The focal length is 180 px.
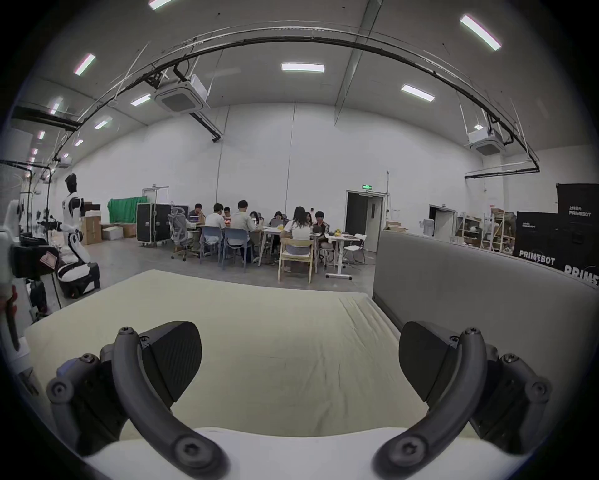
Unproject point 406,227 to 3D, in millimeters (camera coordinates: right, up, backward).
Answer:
(4120, 510, -6081)

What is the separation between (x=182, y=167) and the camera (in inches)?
225.64

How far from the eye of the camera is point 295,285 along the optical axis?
273.7 cm

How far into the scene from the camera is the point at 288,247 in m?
2.975

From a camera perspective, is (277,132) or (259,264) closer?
(259,264)

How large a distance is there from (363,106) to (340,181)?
3176mm

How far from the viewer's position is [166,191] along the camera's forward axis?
5.833 meters

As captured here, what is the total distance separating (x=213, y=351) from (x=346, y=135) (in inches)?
272.47

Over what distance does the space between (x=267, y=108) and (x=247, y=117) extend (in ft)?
2.673

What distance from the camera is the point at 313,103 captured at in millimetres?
5445

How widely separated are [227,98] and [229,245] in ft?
19.132

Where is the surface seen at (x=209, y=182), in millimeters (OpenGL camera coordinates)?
(-3308, 2147, -5825)

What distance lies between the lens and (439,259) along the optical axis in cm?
57.6

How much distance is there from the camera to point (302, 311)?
1.018 m

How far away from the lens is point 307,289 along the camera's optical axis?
103.21 inches

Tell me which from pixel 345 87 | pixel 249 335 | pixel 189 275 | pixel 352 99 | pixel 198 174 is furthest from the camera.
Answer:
pixel 198 174

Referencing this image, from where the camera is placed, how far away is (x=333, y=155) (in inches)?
225.49

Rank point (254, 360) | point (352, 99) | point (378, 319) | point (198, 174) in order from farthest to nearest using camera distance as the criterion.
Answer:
point (198, 174)
point (352, 99)
point (378, 319)
point (254, 360)

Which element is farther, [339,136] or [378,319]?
[339,136]

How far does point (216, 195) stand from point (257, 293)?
227.18 inches

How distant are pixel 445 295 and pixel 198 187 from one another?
284.42 inches

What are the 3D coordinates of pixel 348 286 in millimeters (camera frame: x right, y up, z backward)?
(809, -756, -2811)

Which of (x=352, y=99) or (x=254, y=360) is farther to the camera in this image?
(x=352, y=99)
